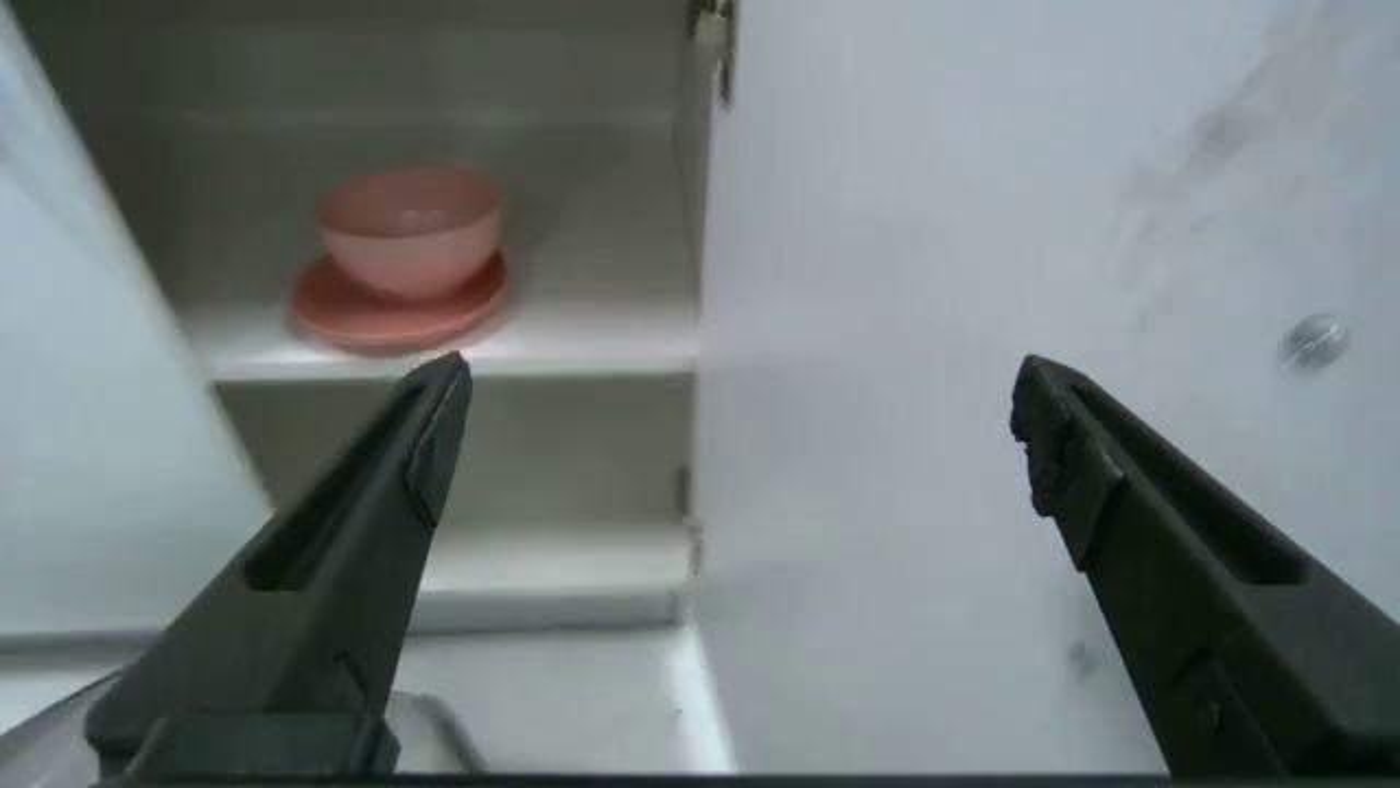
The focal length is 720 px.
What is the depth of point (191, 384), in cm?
49.6
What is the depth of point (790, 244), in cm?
33.9
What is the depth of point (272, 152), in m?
0.74
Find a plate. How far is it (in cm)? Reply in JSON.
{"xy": [394, 307], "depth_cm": 54.0}
